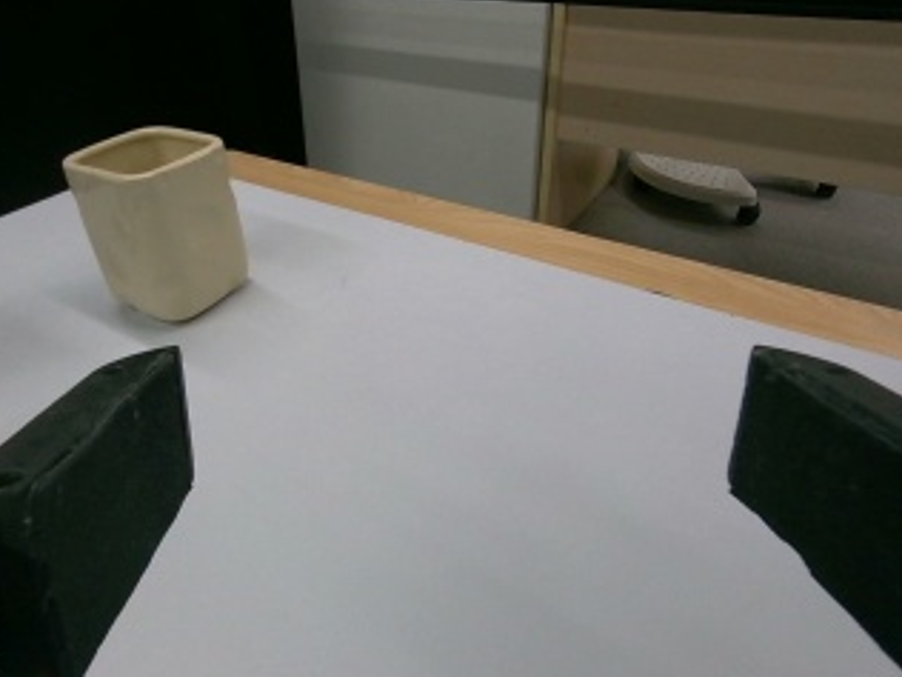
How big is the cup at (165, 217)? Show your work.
Actual size ≈ 13.1 cm
Endpoints: (134, 132), (201, 312)
Apparent size = √((201 - 134)² + (312 - 132)²) = 192 px
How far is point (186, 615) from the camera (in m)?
0.251
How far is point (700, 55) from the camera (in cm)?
123.6
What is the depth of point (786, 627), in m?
0.235
